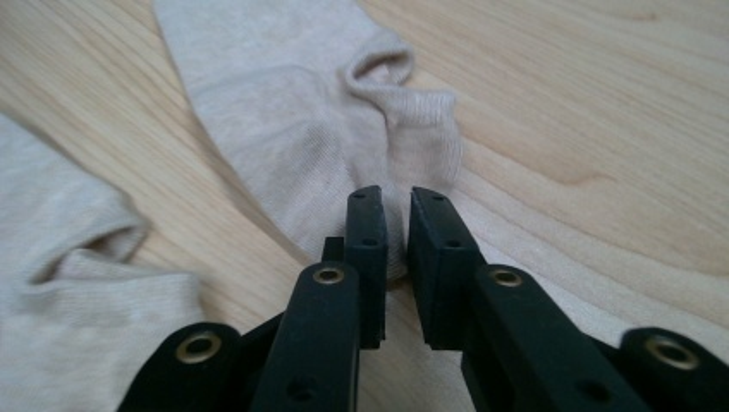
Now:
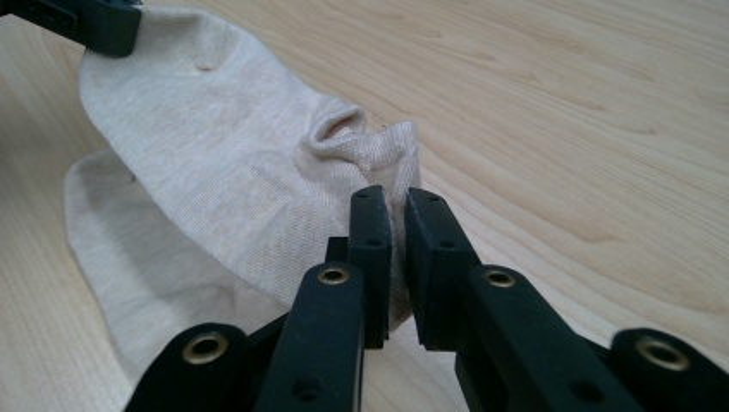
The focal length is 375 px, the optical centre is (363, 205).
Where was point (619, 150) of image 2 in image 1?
[609, 46]
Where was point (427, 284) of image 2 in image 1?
on the gripper
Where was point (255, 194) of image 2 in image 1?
moved
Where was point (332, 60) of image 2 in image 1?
out of view
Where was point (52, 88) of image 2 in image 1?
out of view
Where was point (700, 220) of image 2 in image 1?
[719, 140]
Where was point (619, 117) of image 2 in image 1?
[609, 0]
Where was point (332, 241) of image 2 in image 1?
on the gripper
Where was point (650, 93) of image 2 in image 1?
out of view
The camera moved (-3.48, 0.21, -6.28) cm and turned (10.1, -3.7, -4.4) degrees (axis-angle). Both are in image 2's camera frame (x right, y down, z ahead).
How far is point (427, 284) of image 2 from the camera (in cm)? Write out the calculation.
Match in image 1: it moves with the camera, so can't triangulate
Depth by eye: about 7.7 cm
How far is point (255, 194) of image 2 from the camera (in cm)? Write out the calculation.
Match in image 1: it moved, so can't triangulate
Depth by eye: about 11.1 cm
